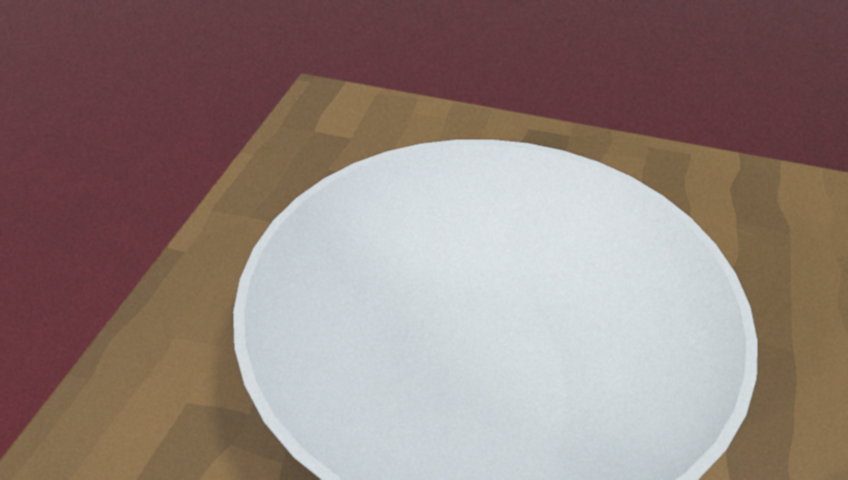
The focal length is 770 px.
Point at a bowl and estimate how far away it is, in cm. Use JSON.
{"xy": [493, 322], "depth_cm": 27.0}
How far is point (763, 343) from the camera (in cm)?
27.0
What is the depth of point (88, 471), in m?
0.231
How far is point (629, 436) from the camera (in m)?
0.230
